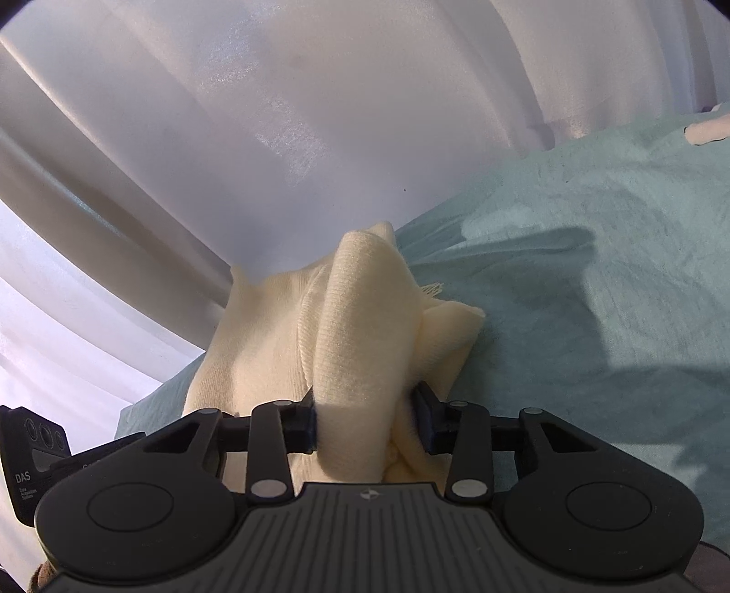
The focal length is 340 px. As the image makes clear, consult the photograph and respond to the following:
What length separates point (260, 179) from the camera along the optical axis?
0.30 m

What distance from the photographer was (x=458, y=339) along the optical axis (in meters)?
0.14

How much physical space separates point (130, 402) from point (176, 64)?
764mm

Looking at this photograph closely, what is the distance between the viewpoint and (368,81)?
230 mm

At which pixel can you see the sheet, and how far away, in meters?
(570,297), 0.146 meters

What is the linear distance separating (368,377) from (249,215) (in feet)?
0.91

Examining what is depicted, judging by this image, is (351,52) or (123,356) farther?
(123,356)

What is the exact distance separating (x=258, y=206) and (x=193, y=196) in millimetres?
74

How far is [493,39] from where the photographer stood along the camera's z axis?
19.2cm

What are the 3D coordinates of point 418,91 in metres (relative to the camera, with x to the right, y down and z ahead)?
(0.039, -0.178, 0.234)

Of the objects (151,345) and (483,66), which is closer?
(483,66)

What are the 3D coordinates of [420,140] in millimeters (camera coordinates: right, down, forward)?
(43, -148, 270)

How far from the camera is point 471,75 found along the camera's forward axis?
8.65 inches

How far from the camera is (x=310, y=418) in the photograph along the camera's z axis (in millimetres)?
101

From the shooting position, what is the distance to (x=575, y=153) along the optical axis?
8.12 inches

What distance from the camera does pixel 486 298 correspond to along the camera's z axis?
181 mm

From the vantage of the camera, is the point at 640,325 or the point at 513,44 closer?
the point at 640,325

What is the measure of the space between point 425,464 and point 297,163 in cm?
27.2
